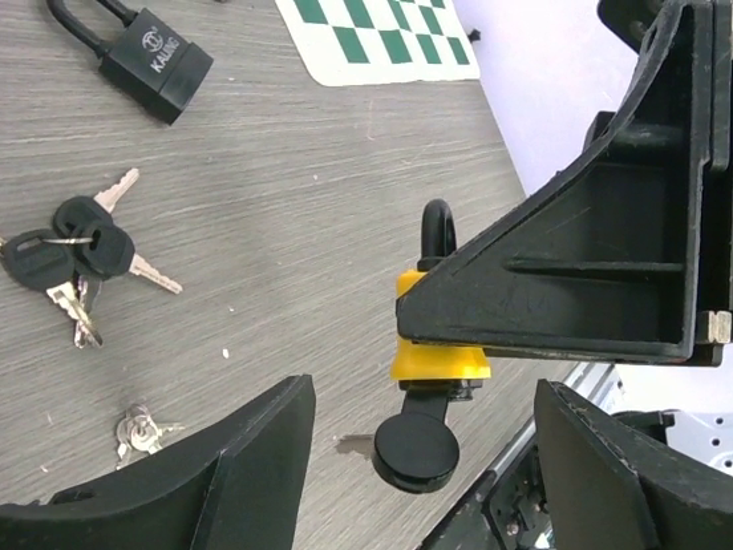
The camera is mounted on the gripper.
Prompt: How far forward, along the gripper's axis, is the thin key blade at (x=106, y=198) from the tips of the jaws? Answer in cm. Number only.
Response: 17.4

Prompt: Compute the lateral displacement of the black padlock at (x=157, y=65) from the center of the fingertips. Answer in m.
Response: 0.160 left

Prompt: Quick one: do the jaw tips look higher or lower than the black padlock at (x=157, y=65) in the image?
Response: lower

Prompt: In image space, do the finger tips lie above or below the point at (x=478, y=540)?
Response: above

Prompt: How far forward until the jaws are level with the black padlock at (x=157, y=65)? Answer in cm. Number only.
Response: 25.2

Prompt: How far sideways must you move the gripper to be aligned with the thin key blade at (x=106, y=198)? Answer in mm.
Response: 177 left

